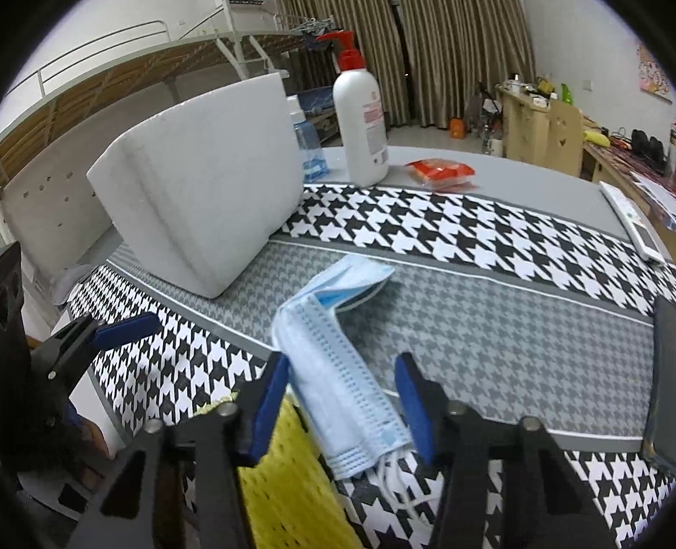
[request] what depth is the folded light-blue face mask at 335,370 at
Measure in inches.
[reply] 4.4 in
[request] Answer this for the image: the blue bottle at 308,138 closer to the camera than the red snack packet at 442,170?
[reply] no
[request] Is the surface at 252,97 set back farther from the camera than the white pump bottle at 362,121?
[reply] no
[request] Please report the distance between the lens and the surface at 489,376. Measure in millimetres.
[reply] 126 mm
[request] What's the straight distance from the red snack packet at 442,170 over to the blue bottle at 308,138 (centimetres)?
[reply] 18.3 cm
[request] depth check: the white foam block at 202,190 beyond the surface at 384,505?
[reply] yes
